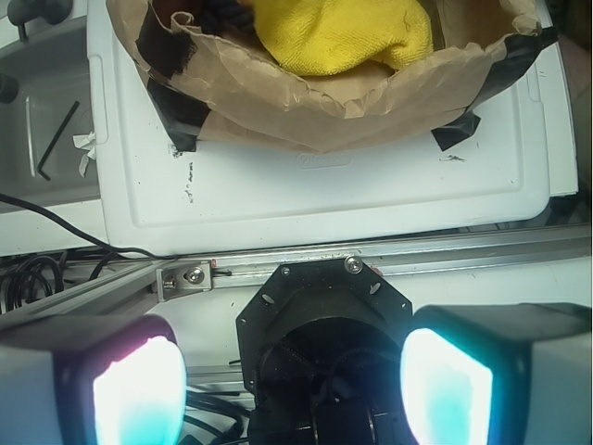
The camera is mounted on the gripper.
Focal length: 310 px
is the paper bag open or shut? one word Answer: open
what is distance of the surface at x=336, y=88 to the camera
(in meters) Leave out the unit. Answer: 0.26
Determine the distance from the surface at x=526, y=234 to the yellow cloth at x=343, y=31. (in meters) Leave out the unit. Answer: 0.26
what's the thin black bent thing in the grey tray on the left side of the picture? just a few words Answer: a hex key
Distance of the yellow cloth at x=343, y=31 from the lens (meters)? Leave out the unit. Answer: 0.24
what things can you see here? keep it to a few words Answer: paper bag, yellow cloth, white lid, hex key, cables, metal rails, gripper fingers
